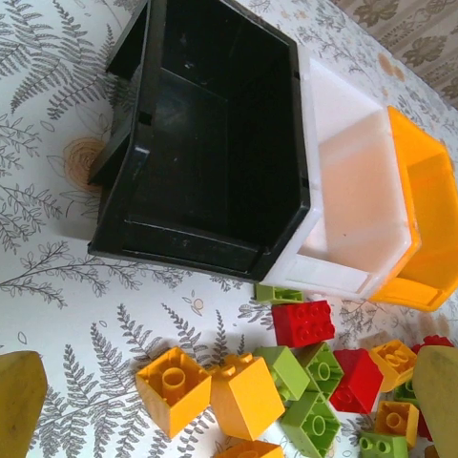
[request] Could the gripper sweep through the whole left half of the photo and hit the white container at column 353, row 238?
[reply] No
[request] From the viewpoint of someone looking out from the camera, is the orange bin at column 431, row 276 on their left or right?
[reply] Right
